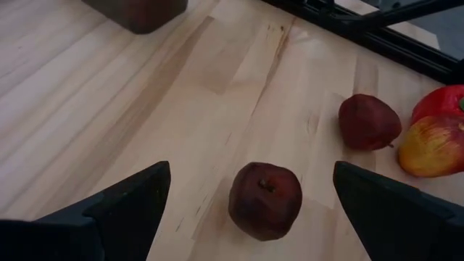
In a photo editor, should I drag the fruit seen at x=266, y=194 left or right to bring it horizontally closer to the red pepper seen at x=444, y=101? right
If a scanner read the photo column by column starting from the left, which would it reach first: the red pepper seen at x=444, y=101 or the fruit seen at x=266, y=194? the fruit
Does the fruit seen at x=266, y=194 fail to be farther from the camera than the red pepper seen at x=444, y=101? yes
